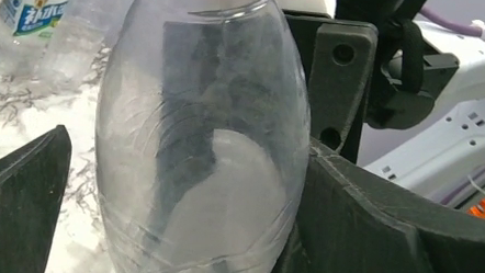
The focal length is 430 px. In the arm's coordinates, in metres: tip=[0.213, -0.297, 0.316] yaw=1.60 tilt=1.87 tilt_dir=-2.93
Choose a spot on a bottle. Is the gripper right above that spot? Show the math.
Bottle: pixel (203, 134)
Spot straight below the gripper: below the image
Offset right in the image ≈ -0.012 m
Offset up in the image ≈ -0.049 m (as if seen from straight overhead; perspective puts the point's pixel above the landing spot)
Image right, in the arm's axes = (cos(yaw), sin(yaw)) = (cos(1.60), sin(1.60)) = (-0.029, 1.000)
Image up, in the arm's axes = (-sin(yaw), cos(yaw)) = (-1.000, -0.029)
Move = offset right × image right + offset up × image up = -0.012 × (-0.029, 1.000) + (-0.049) × (-1.000, -0.029) = (0.049, -0.011) m
Target = tip + move = (0.213, -0.297) + (0.049, -0.011) = (0.262, -0.308) m
Distance to move = √(0.049² + (-0.011)²) = 0.050 m
Lined up (within 0.02 m)? 0.050 ≥ 0.02, so no
